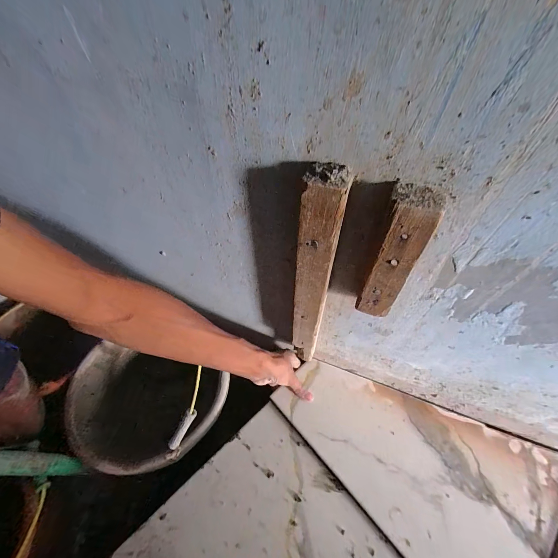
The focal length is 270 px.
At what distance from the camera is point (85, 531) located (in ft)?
1.62

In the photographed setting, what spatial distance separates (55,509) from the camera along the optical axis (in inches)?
19.92

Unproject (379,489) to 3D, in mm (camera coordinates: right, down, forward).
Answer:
(147, 310, 394)

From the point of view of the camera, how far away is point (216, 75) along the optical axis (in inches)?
7.56

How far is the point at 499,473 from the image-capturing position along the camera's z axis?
403 millimetres

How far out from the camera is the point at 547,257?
20.5 centimetres

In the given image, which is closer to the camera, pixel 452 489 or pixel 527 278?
pixel 527 278

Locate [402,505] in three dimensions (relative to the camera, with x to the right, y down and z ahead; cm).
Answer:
(17.5, 32.2, 38.0)

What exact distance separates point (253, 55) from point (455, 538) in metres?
0.59

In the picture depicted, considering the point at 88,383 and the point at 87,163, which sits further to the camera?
the point at 88,383

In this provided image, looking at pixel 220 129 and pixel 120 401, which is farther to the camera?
pixel 120 401

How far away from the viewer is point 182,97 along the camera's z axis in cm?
21.5

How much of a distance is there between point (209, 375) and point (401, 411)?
0.40 meters

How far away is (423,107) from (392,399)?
1.487 feet

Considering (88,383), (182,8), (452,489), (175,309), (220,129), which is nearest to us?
(182,8)

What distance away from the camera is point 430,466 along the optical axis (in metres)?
0.41

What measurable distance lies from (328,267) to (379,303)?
68 millimetres

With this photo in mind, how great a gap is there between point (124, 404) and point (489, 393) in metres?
0.66

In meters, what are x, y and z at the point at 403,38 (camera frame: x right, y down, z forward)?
(0.067, -0.129, 0.144)

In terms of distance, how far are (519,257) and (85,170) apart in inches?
18.84

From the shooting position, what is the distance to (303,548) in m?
0.37

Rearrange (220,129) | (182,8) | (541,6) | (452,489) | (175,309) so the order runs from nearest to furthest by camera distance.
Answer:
(541,6)
(182,8)
(220,129)
(175,309)
(452,489)

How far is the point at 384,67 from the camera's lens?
0.16 m
